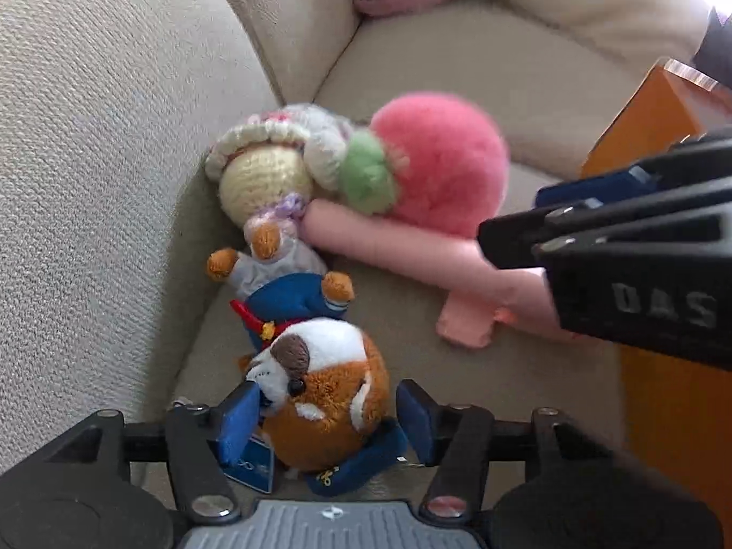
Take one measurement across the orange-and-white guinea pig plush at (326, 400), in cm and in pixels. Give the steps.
Real size ≈ 5.1 cm
Endpoints: (286, 328), (355, 453)
Size in the image = √((355 − 286)² + (453 − 328)²) = 143 px
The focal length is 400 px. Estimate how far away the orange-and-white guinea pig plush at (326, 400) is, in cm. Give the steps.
Distance from the camera = focal length × real size / size in the image = 400 × 5.1 / 143 = 14.3 cm
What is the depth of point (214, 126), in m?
0.21
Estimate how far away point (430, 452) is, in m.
0.09
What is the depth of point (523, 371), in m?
0.19
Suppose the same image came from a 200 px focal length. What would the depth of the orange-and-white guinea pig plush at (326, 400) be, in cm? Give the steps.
Distance from the camera = focal length × real size / size in the image = 200 × 5.1 / 143 = 7.1 cm
